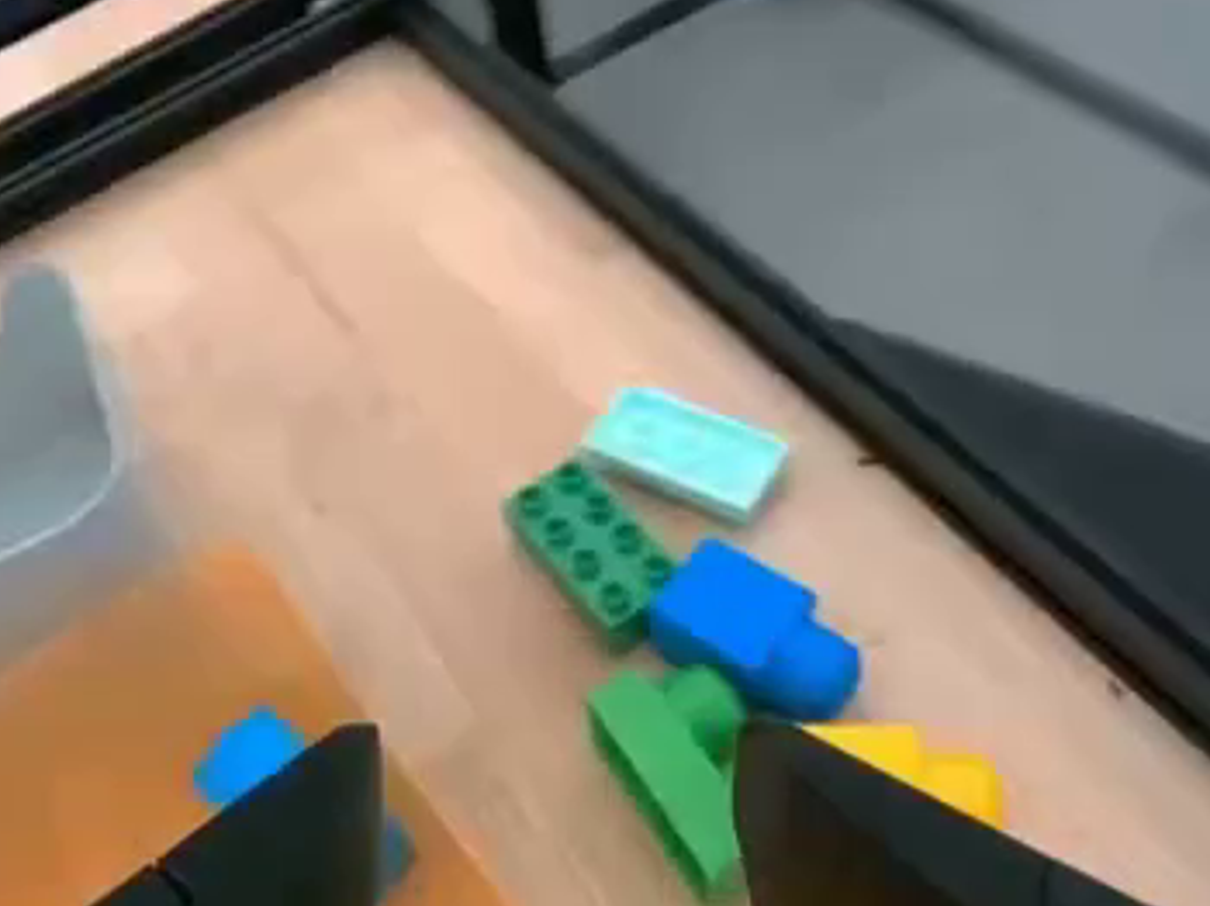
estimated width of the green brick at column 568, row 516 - 3 centimetres
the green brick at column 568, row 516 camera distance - 37 centimetres
